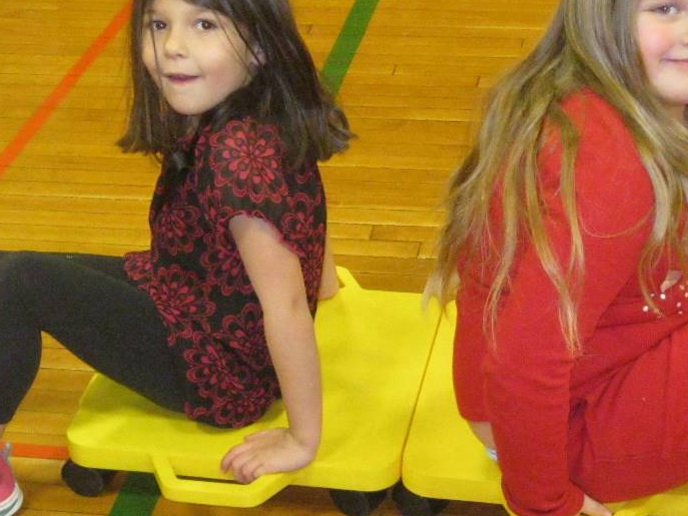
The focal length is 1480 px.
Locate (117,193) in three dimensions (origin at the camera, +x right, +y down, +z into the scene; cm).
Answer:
(-43, -13, 286)

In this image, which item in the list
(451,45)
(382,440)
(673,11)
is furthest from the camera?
(451,45)

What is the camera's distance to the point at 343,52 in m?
3.44

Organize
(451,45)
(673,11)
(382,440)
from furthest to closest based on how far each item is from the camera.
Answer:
(451,45), (382,440), (673,11)

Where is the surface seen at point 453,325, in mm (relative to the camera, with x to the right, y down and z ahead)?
(167, 103, 2237)

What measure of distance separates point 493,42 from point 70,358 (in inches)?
58.8

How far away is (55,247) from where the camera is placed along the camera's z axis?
266 cm

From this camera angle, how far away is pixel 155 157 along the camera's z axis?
6.53ft

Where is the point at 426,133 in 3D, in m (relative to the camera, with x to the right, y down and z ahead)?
(0.17, -0.26, 3.05)

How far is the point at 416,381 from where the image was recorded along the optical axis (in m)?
2.08

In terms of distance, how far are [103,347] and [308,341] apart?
0.29 metres

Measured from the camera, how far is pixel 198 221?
6.05ft

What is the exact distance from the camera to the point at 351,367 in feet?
6.95

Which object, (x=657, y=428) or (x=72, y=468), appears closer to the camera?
(x=657, y=428)

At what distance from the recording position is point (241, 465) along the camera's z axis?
188 cm

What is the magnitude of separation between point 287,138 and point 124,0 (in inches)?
84.4

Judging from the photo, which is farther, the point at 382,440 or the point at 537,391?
the point at 382,440

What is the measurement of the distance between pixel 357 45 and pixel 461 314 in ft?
5.83

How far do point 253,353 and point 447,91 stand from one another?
1445mm

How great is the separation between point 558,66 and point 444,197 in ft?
0.73

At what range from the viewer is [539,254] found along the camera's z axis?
1.58m

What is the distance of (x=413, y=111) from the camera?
3.14 m

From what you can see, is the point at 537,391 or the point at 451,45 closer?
the point at 537,391
